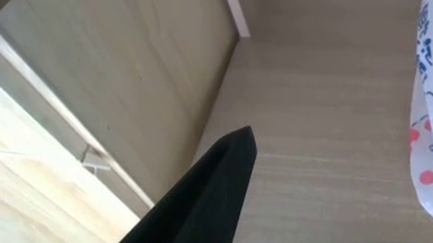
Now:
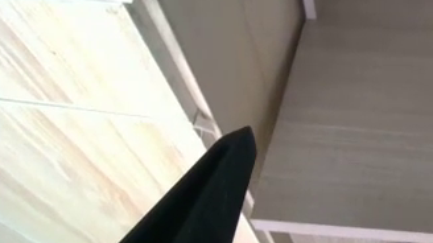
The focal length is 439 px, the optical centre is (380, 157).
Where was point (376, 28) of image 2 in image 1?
[312, 46]
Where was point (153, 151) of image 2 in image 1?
[52, 186]
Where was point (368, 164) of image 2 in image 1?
[289, 194]
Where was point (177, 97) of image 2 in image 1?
[54, 136]
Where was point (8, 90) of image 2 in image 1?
out of view
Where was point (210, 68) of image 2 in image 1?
[99, 102]
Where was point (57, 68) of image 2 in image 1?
out of view
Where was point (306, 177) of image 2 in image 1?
hidden
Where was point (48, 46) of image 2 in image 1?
out of view
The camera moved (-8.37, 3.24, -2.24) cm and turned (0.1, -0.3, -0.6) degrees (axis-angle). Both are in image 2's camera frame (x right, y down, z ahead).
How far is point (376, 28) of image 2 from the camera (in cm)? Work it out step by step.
In image 1: (312, 46)
Lens distortion: small
With the camera's turn undone = (312, 46) rotated by (-0.1, 0.3, 0.6) degrees = (316, 46)
Shift in x = 316 - 376 = -60 px
Pixels from centre = 316 - 380 = -64 px
Depth = (focal length * move right - pixels from centre * move ahead) / shift = (439 * (-8.37) - (-64) * (-2.24)) / (-60) = (-3674.43 - 143.36) / (-60) = -3817.79 / (-60) = 63.6 cm
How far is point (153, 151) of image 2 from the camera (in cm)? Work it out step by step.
In image 1: (52, 186)
Lens distortion: small
With the camera's turn undone = (52, 186) rotated by (-0.1, 0.3, 0.6) degrees = (55, 183)
Shift in x = 55 - 153 = -98 px
Pixels from centre = 55 - 380 = -325 px
Depth = (focal length * move right - pixels from centre * move ahead) / shift = (439 * (-8.37) - (-325) * (-2.24)) / (-98) = (-3674.43 - 728) / (-98) = -4402.43 / (-98) = 44.9 cm
